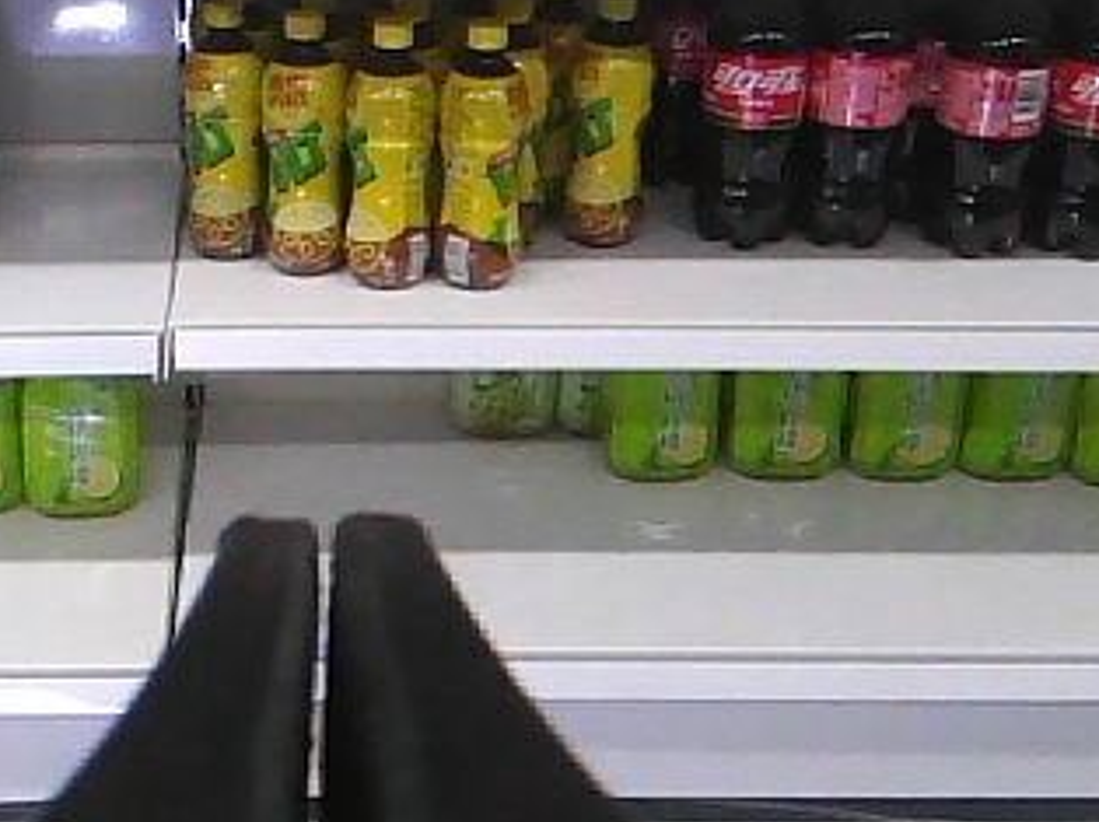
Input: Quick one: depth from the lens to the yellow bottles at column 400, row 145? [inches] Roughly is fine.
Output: Around 50in.
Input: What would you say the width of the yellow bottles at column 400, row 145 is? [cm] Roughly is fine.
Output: Around 6cm.
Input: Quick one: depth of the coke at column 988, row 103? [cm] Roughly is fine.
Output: Around 132cm.
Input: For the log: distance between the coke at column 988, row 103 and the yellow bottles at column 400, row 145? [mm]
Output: Around 454mm.
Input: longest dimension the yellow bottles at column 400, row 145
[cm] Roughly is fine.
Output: Around 21cm.
